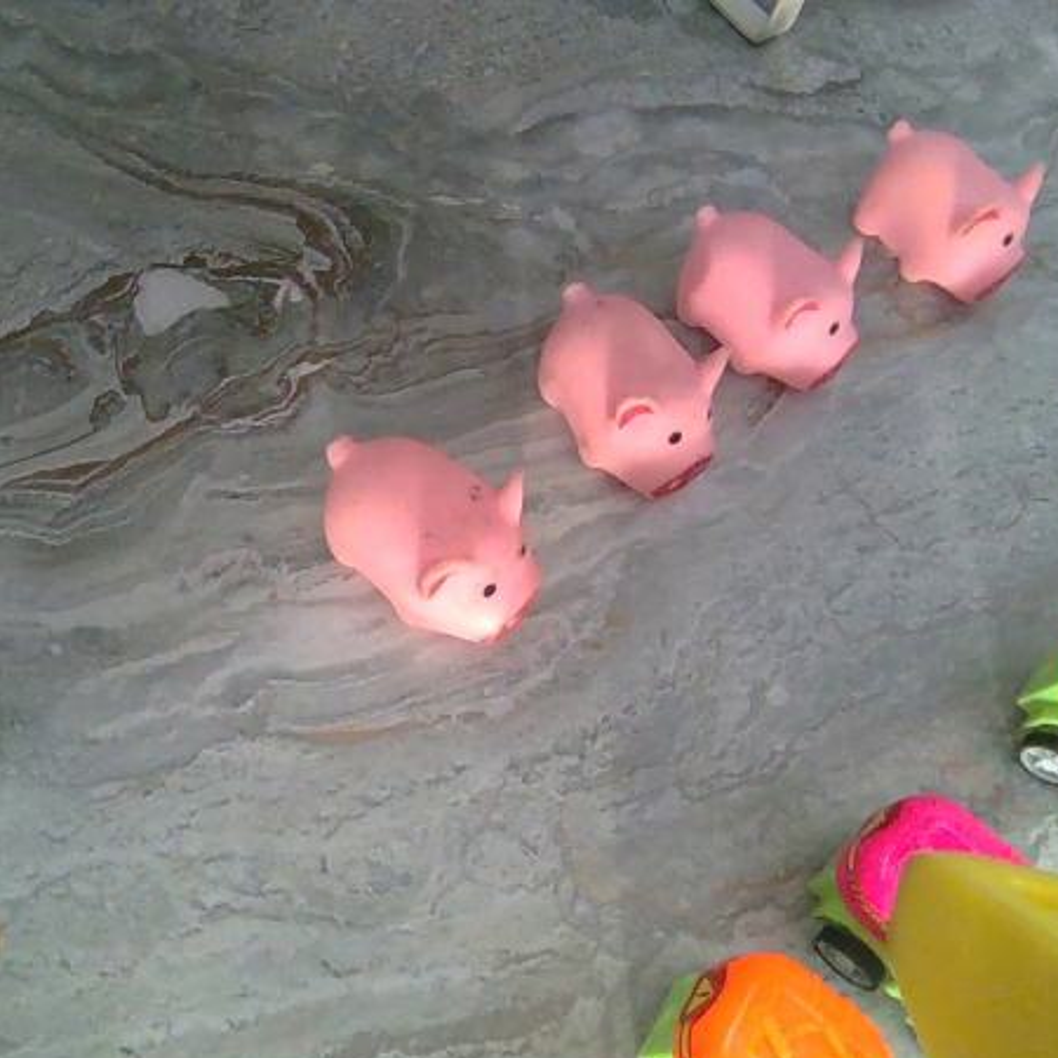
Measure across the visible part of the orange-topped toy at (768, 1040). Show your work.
Physical size ≈ 3.8 cm
Edges: (645, 1040), (885, 1040)
Size in the image = 885 − 645 = 240 px
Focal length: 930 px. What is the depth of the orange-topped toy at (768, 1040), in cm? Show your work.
Distance from the camera = focal length × physical size / size in the image = 930 × 3.8 / 240 = 14.7 cm
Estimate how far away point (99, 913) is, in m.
0.165
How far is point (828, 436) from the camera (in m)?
0.228
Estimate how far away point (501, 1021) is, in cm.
16.6
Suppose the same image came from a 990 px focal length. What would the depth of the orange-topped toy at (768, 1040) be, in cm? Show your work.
Distance from the camera = focal length × physical size / size in the image = 990 × 3.8 / 240 = 15.7 cm
